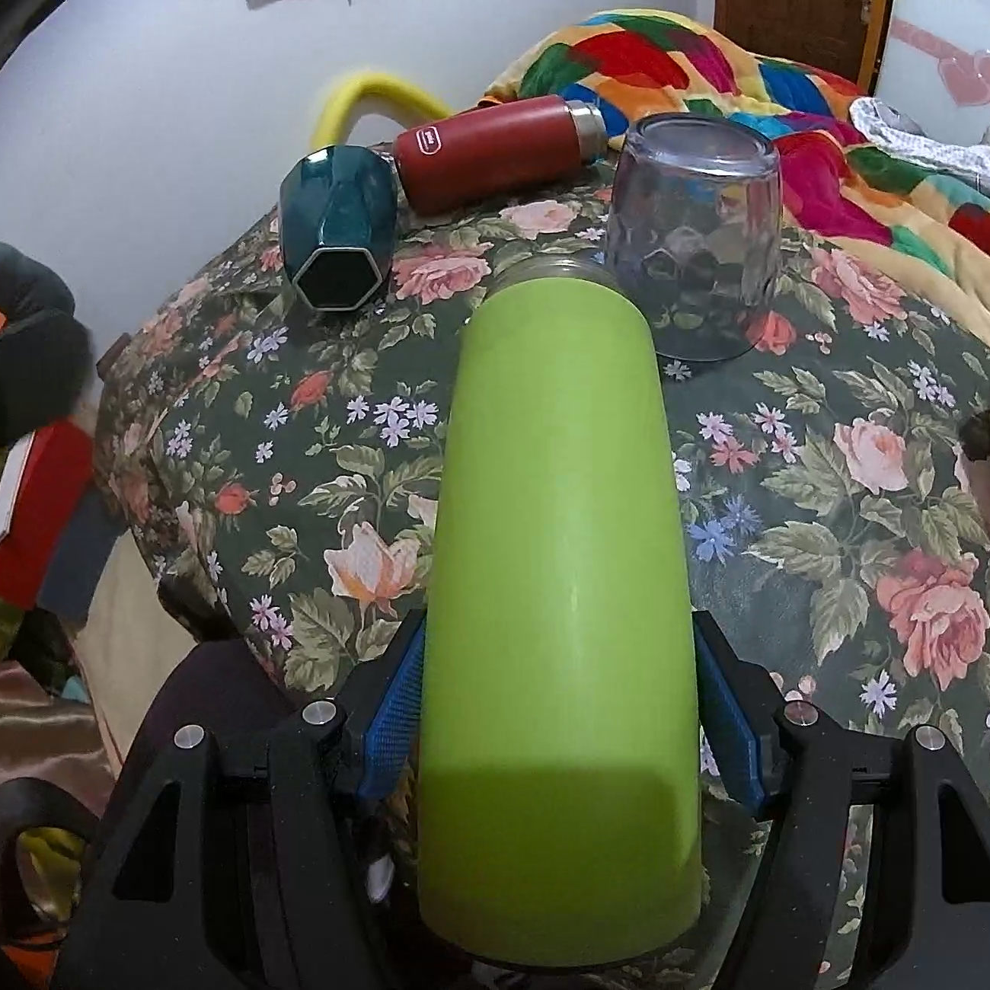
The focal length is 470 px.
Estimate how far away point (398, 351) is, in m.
0.200
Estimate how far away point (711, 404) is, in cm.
17.0
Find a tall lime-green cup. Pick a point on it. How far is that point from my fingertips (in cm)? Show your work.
Where the fingertips would meet: at (557, 633), depth ≈ 12.9 cm
Tall lime-green cup: at (561, 720), depth ≈ 7.1 cm
Ahead = object depth − fingertip depth = 7.1 − 12.9 = -5.8 cm
Right of the fingertips ≈ 0.0 cm
Down from the fingertips ≈ -0.1 cm
Straight-line distance = √(ahead² + right² + down²) = √((-5.8)² + 0.0² + (-0.1)²) = 5.8 cm
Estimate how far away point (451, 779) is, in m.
0.072
